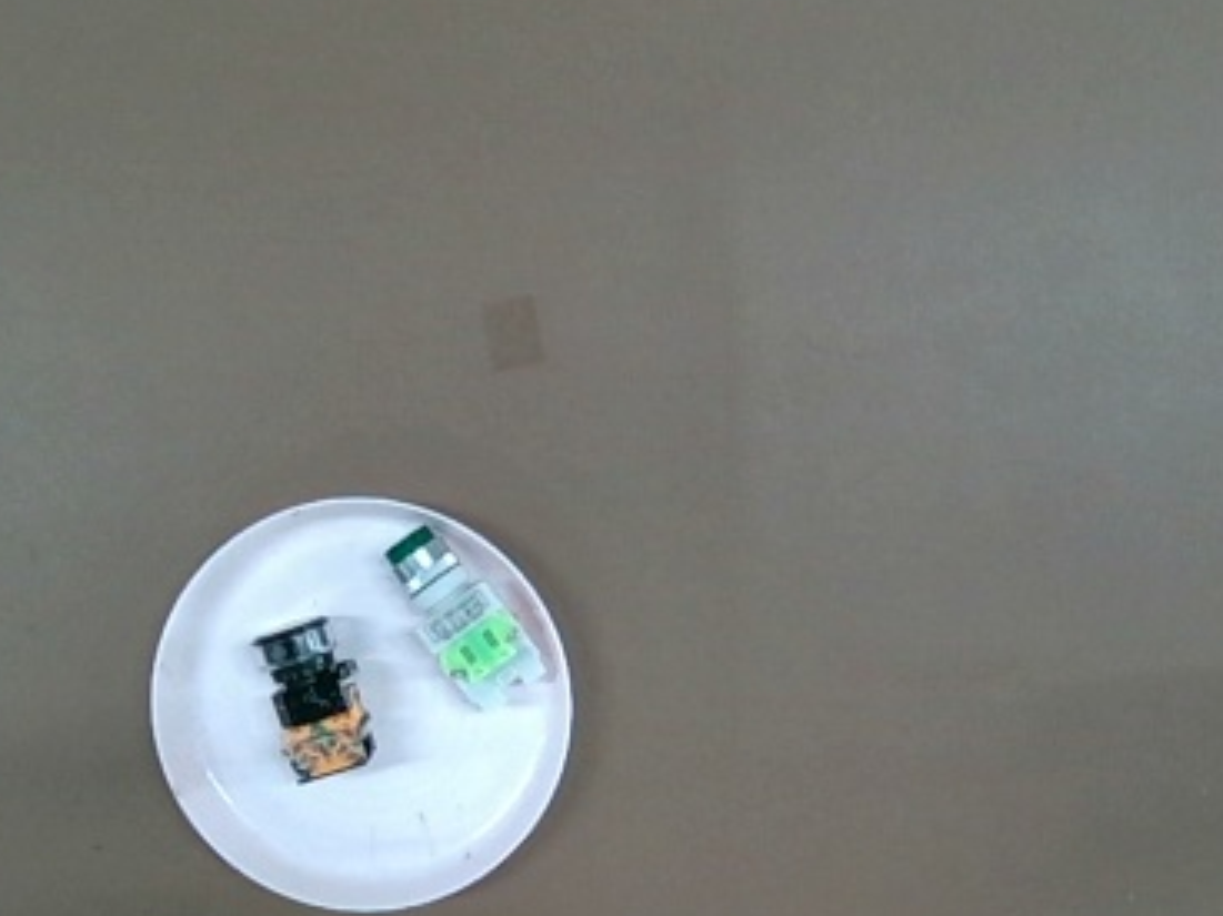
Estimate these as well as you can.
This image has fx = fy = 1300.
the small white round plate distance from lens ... 59.2 cm
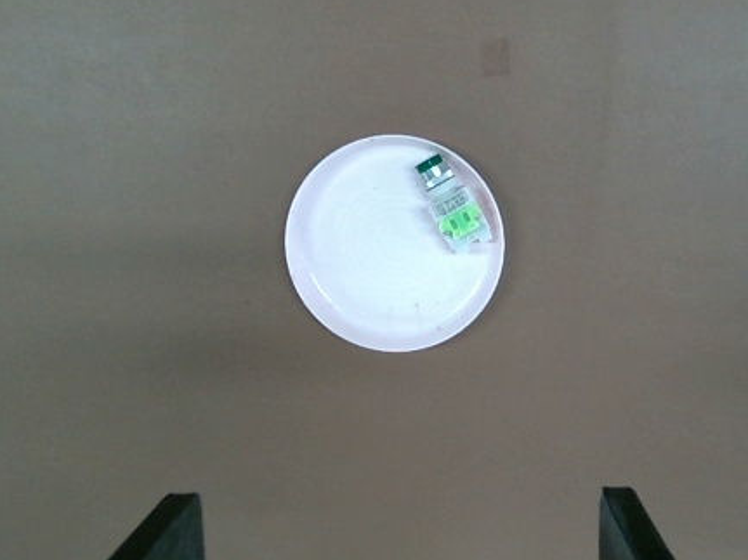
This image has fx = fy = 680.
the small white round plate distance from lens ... 58.5 cm
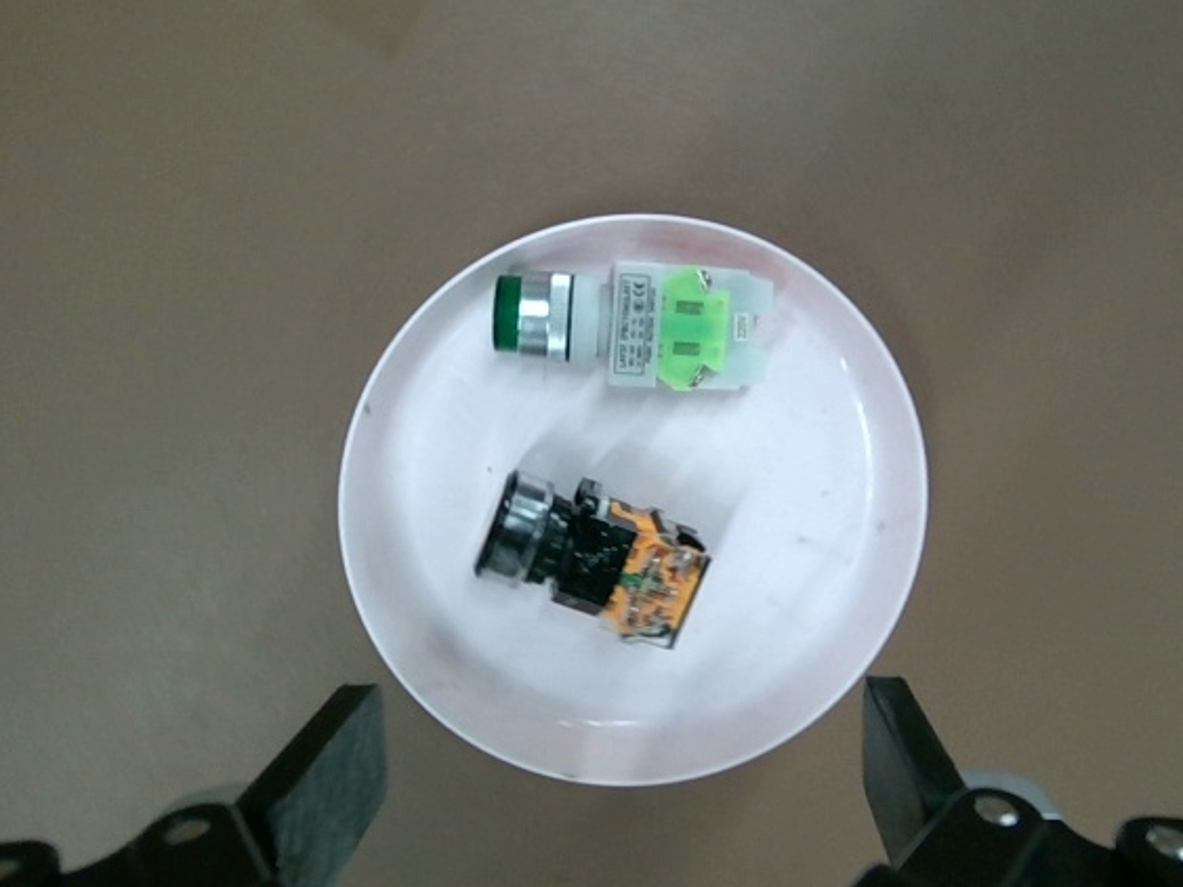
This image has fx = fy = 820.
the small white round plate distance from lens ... 27.7 cm
